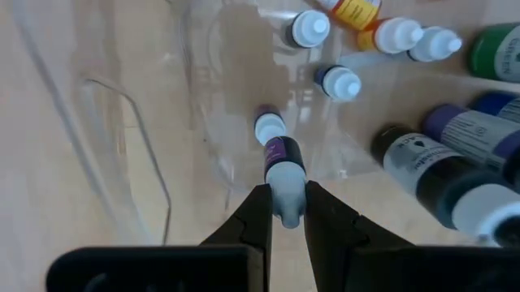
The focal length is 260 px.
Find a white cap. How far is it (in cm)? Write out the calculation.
Position in the image: (270, 127)
Opposite edges: (255, 133), (282, 120)
Size in the image = sqrt((282 - 255)^2 + (133 - 120)^2) = 30 px
Real size ≈ 1.9 cm
Distance = focal length * real size / size in the image = 260 * 1.9 / 30 = 16.5 cm
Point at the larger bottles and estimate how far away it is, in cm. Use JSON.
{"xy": [422, 165], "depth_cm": 14.4}
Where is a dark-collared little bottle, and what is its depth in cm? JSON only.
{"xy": [340, 81], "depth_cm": 13.9}
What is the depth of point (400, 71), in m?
0.180
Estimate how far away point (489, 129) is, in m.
0.141
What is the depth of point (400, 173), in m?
0.159
